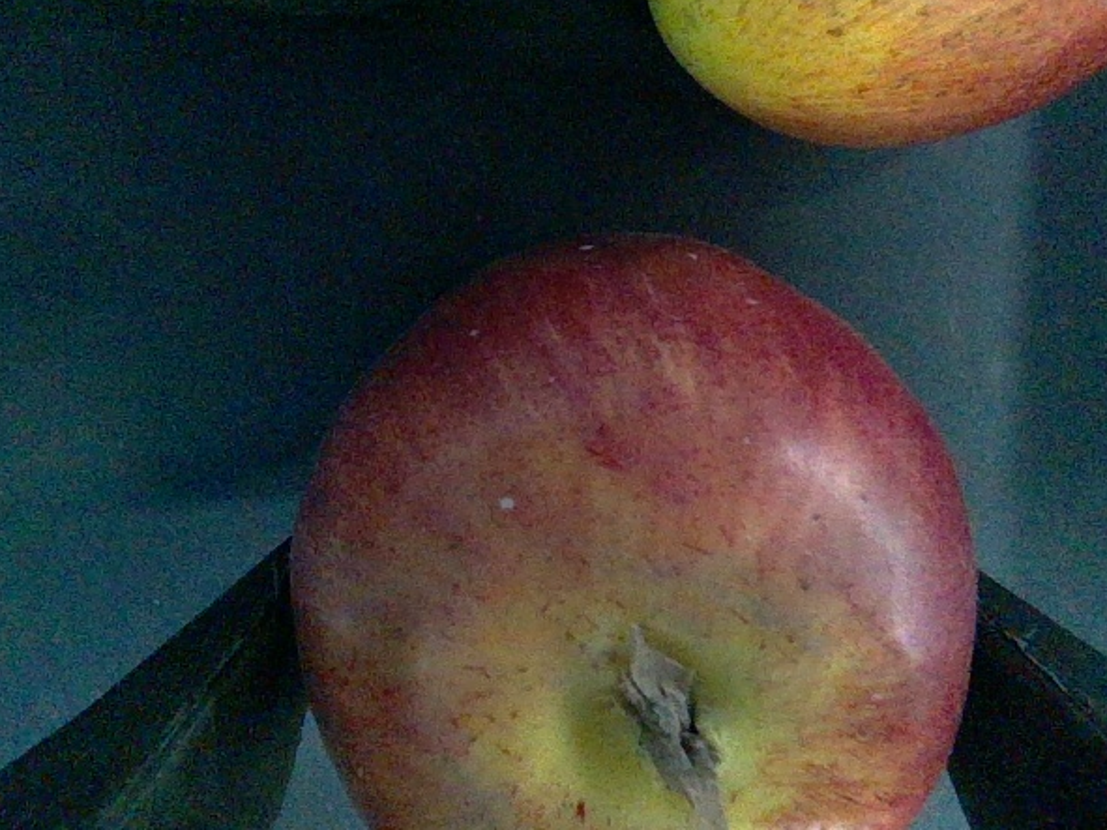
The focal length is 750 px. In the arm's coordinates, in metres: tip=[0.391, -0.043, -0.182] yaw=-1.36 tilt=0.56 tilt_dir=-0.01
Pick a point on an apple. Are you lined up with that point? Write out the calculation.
Apple: at (635, 495)
Where the gripper would land: (609, 556)
Error right in the image ≈ -0.006 m, after correcting for the viewing angle (in raw pixels, the point is right of the landing spot)
Error up in the image ≈ 0.014 m
Image right, in the arm's axes = (cos(yaw), sin(yaw)) = (cos(-1.36), sin(-1.36)) = (0.209, -0.978)
Image up, in the arm's axes = (-sin(yaw), cos(yaw)) = (0.978, 0.209)
Move = error right × image right + error up × image up = -0.006 × (0.209, -0.978) + 0.014 × (0.978, 0.209) = (0.012, 0.009) m
Goal = tip + move = (0.391, -0.043) + (0.012, 0.009) = (0.403, -0.034) m
Length of the move = √(0.012² + 0.009²) = 0.015 m
Lined up (within 0.02 m)? 0.015 < 0.02, so yes
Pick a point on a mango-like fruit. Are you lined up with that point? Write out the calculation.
Mango-like fruit: at (907, 27)
Where the gripper would land: (609, 556)
Error right in the image ≈ 0.025 m
Error up in the image ≈ 0.061 m
Image right, in the arm's axes = (cos(yaw), sin(yaw)) = (cos(-1.36), sin(-1.36)) = (0.209, -0.978)
Image up, in the arm's axes = (-sin(yaw), cos(yaw)) = (0.978, 0.209)
Move = error right × image right + error up × image up = 0.025 × (0.209, -0.978) + 0.061 × (0.978, 0.209) = (0.065, -0.012) m
Goal = tip + move = (0.391, -0.043) + (0.065, -0.012) = (0.456, -0.055) m
Length of the move = √(0.065² + (-0.012)²) = 0.066 m
Lined up (within 0.02 m)? 0.066 ≥ 0.02, so no
